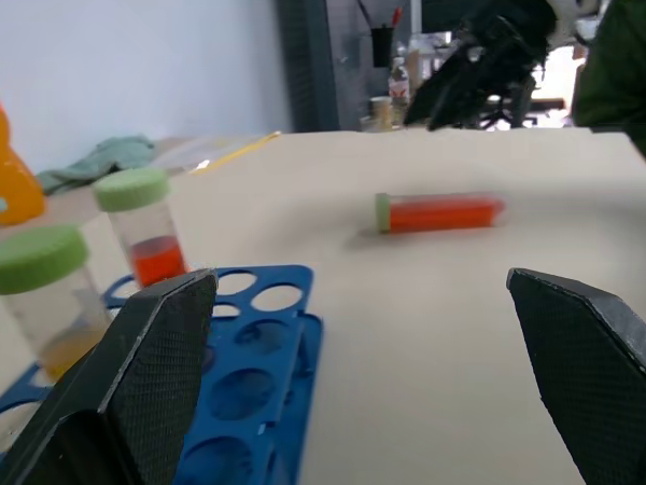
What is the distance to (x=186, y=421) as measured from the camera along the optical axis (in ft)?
0.263

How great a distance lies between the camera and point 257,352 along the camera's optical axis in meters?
0.199

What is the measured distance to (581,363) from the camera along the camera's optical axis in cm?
7.3

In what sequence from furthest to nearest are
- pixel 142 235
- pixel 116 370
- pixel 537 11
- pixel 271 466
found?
pixel 537 11 → pixel 142 235 → pixel 271 466 → pixel 116 370

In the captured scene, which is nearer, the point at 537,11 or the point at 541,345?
the point at 541,345

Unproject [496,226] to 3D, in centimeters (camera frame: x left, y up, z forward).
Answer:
(-14.6, 1.3, 35.5)

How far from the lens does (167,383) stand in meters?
0.072

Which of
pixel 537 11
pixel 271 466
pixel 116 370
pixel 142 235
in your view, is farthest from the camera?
pixel 537 11

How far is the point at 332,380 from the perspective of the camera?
232 mm

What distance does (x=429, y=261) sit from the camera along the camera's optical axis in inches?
12.78

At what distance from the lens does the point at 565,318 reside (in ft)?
0.258

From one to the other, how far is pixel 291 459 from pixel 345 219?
0.845 ft

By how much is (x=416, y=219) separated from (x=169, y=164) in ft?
1.638

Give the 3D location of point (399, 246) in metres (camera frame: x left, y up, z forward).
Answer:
(-0.064, -0.003, 0.353)

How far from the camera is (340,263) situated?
1.123 ft

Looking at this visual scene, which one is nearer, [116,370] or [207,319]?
[116,370]

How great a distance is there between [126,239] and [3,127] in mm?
447

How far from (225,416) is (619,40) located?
1.038 meters

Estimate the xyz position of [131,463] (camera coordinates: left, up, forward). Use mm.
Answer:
(28, -32, 60)

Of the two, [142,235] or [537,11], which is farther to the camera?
[537,11]

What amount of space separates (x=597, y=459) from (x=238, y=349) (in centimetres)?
15.5

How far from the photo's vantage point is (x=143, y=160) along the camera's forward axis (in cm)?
75.7

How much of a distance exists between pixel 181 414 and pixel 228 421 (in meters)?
0.088
